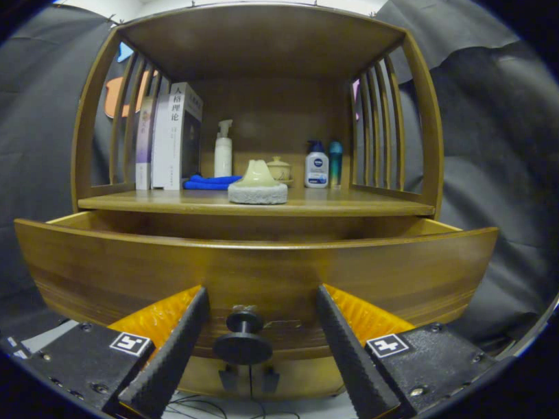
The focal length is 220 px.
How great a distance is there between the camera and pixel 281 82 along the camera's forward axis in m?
0.535

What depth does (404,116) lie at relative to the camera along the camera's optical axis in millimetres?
790

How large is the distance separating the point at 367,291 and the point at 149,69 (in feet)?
2.096

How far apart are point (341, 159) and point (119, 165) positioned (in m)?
0.547

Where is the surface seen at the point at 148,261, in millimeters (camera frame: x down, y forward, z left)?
(43, 133, 92)

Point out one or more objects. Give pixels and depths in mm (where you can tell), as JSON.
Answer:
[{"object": "small lidded jar", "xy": [279, 169], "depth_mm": 509}, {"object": "countertop", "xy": [335, 202]}, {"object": "lotion bottle", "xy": [316, 166], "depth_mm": 555}, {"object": "blue cloth", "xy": [210, 182], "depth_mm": 435}, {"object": "white pump bottle", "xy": [223, 150], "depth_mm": 517}]

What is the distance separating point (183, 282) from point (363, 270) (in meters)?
0.130

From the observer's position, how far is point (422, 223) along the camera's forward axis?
27.7cm

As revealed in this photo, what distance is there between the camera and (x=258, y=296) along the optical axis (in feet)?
0.477

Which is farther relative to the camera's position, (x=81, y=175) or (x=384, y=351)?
(x=81, y=175)

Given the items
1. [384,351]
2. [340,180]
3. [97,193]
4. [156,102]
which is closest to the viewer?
[384,351]

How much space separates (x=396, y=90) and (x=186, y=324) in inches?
19.55

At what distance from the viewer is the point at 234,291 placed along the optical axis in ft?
0.469

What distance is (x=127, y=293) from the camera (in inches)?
5.31

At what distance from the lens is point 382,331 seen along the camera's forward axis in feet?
0.270

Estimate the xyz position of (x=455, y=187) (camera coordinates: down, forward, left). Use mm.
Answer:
(-92, 662, -706)

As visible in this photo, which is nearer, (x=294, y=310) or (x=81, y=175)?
(x=294, y=310)

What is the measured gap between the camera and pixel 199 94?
52.3 centimetres
